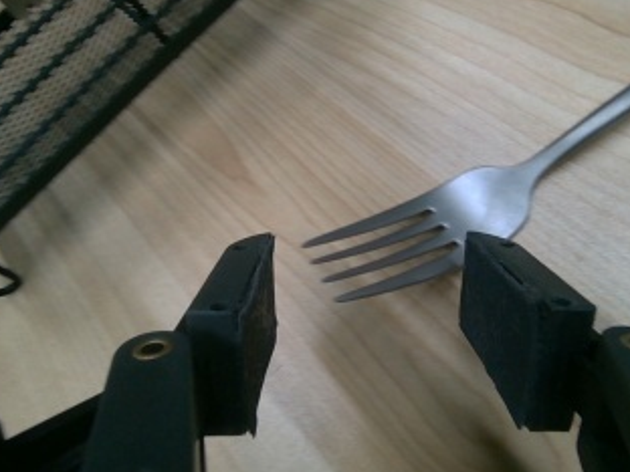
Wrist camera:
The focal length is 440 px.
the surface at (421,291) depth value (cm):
11.7
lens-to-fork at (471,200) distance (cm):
12.1
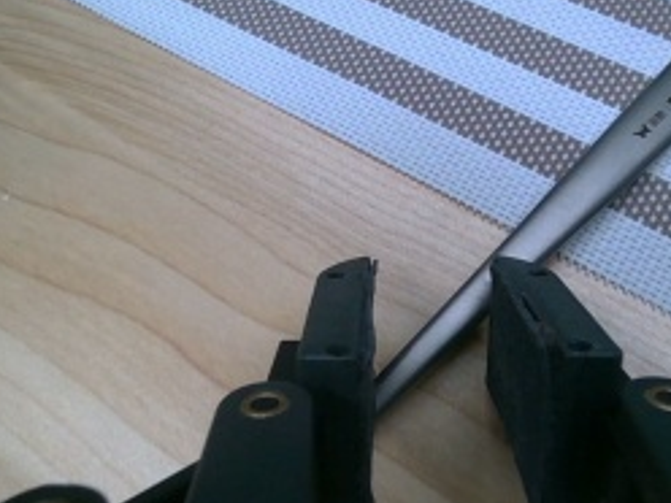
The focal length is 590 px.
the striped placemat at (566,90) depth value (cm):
12.8
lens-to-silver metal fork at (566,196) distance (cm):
11.6
